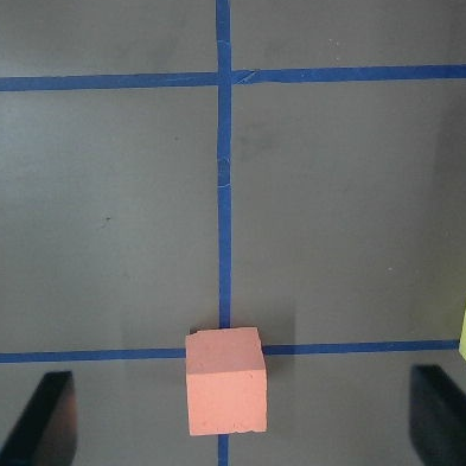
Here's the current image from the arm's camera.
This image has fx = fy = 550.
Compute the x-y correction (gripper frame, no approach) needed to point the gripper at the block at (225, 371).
0.8 centimeters to the right; 11.4 centimeters down.
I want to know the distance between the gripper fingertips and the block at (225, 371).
27.2 centimeters.
